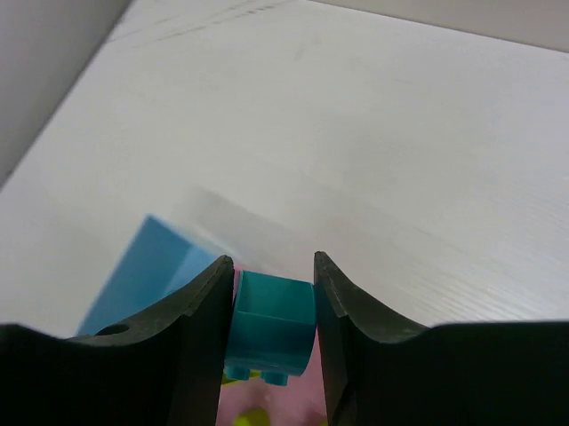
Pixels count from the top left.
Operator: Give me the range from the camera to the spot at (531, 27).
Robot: 26.8 centimetres
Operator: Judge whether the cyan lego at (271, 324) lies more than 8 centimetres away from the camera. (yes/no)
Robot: yes
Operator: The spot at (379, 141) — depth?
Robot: 30.6 centimetres
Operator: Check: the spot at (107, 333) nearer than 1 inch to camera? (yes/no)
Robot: no
